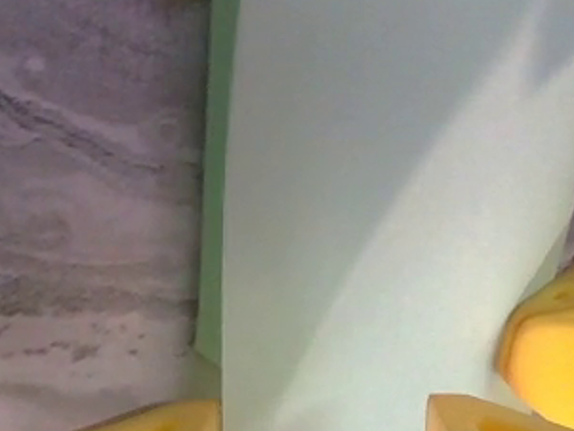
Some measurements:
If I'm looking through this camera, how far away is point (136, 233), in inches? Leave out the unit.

3.3

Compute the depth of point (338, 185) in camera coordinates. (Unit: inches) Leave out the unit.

4.1

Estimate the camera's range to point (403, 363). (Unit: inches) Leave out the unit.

5.0

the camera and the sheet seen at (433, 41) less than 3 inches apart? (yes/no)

No.

